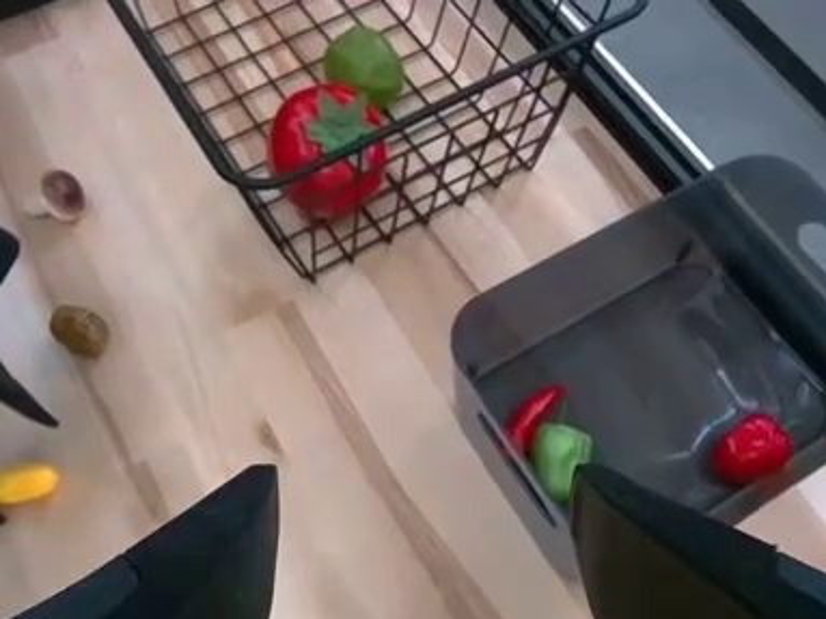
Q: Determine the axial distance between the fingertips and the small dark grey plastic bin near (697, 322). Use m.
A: about 0.282 m
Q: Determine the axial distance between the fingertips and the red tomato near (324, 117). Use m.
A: about 0.296 m
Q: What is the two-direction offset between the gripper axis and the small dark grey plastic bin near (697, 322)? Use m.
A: right by 0.167 m, then down by 0.050 m
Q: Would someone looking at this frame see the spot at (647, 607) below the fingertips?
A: yes
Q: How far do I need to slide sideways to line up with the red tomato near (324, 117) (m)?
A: left by 0.038 m
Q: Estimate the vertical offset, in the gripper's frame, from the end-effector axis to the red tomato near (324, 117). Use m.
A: up by 0.057 m
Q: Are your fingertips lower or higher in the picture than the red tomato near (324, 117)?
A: lower
